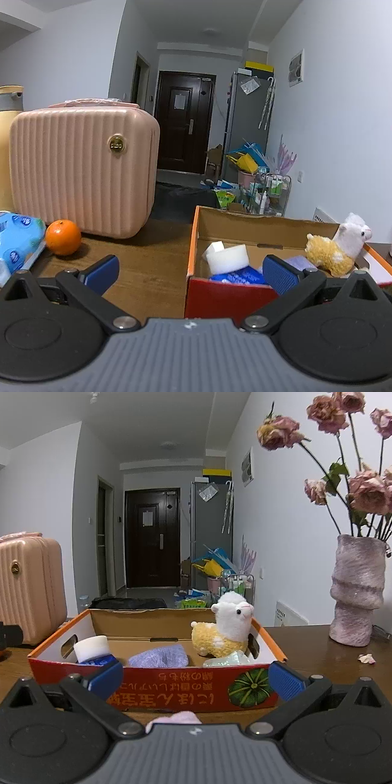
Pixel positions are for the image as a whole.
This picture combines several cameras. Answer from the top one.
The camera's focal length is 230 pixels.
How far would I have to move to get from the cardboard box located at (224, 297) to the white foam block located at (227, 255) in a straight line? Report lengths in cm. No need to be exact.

About 9 centimeters, straight-line.

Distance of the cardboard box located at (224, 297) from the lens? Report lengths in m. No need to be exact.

It's roughly 0.22 meters from the lens.

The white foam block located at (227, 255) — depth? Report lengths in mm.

Its depth is about 299 millimeters.

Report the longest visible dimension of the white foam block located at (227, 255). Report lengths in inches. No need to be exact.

Approximately 2 inches.

